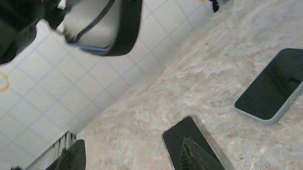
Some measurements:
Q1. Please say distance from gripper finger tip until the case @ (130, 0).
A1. 6.3 centimeters from the fingertips.

